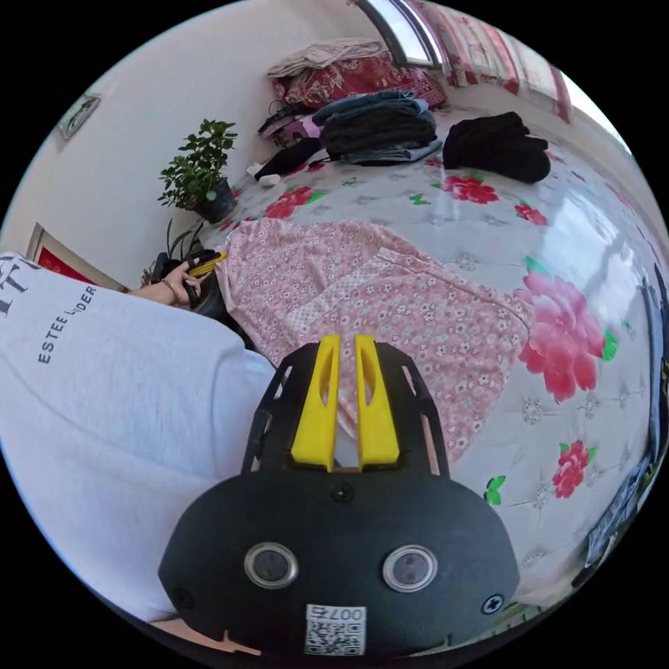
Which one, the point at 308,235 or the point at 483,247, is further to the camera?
the point at 308,235

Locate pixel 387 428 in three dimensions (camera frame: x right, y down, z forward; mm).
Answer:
(19, 32, 67)

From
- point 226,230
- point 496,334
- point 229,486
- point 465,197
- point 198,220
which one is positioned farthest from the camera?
point 198,220

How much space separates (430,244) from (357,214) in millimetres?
233

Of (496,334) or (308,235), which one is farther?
(308,235)

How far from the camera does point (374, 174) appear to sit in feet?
1.78

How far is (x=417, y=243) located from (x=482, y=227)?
176mm

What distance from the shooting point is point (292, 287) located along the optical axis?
0.46 metres

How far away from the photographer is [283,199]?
0.69 meters

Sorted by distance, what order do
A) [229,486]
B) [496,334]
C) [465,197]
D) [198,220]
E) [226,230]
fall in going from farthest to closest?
[198,220]
[226,230]
[465,197]
[496,334]
[229,486]

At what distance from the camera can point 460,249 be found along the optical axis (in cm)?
34.0

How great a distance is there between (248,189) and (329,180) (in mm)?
682

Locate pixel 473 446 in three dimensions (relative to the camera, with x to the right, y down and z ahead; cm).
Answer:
(20.7, 15.8, 22.7)

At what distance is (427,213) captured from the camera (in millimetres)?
402

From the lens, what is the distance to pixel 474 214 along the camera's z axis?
0.35 metres

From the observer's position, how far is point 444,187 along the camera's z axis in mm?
416

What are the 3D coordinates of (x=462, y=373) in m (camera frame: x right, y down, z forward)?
(0.206, 0.053, 0.278)

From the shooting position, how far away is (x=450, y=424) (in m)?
0.25

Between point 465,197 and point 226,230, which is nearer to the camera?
point 465,197

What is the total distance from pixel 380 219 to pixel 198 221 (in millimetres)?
1426

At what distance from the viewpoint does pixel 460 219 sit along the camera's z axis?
362 millimetres

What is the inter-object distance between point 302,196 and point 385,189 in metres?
0.34

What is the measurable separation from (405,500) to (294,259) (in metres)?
0.54
